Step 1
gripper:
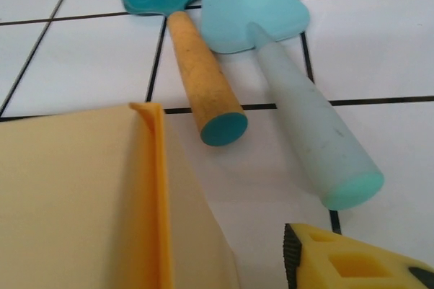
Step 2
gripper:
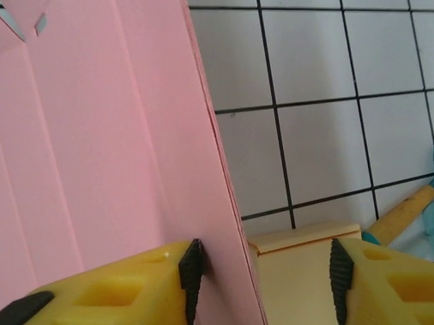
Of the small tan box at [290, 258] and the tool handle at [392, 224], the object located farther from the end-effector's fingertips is the tool handle.
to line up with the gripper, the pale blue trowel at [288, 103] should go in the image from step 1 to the left.
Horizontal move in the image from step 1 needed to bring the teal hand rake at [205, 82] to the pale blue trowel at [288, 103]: right.
